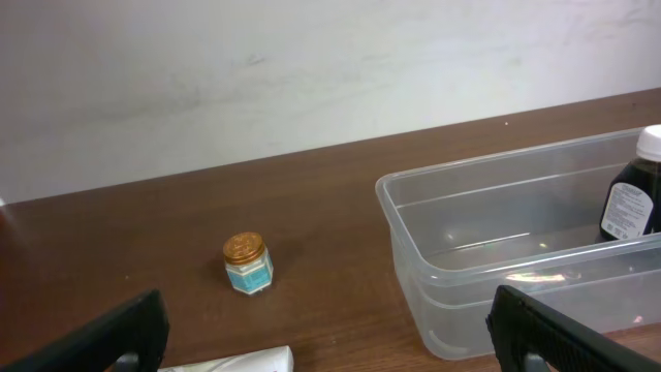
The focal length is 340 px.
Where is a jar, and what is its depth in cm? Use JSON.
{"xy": [249, 267], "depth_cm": 31.5}
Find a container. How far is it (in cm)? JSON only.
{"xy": [494, 215], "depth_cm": 33.3}
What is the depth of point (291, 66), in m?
0.55
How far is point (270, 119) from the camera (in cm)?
58.9
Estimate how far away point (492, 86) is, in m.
0.61
